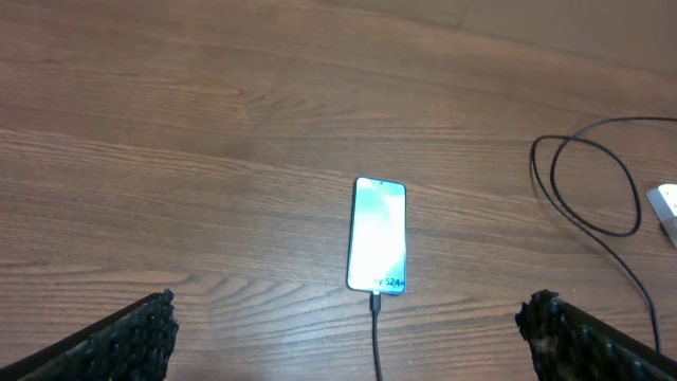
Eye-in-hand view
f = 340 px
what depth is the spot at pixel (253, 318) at 39.7 centimeters
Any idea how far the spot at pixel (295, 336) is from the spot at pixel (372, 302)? 10.2 centimeters
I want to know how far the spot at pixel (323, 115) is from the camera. 53.8 centimeters
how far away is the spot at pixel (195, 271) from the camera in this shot 40.6 centimeters
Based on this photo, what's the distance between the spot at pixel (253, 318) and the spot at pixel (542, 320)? 36.3 centimeters
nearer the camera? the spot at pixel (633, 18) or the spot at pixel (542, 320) the spot at pixel (542, 320)
